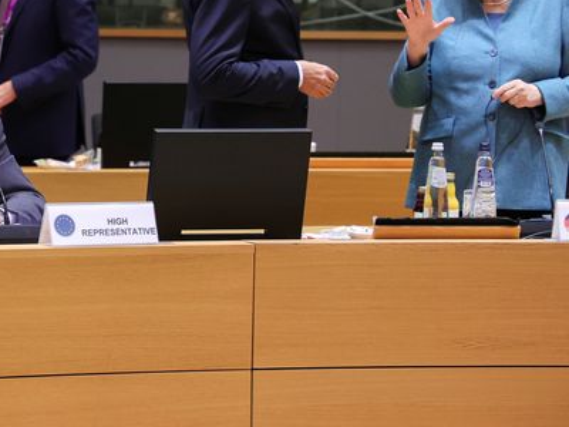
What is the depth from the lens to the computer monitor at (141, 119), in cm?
1045.3
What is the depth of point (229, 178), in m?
6.99
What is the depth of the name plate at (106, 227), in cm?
680.9
